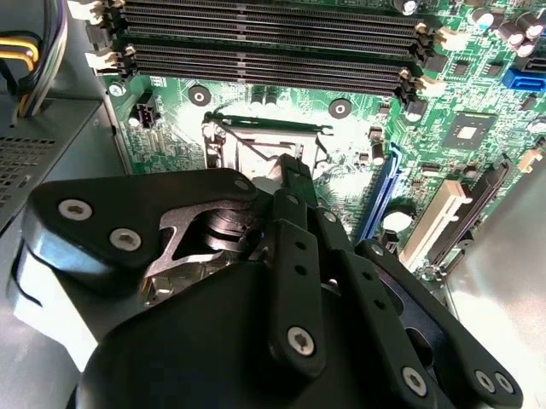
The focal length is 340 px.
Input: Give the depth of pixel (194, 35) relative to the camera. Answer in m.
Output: 0.151
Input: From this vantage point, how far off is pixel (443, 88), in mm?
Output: 148
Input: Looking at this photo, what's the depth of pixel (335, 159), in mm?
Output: 206
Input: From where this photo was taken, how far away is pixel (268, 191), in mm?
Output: 133
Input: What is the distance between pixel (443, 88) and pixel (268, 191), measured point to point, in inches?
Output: 3.6
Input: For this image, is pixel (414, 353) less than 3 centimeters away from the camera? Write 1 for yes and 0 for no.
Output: 0
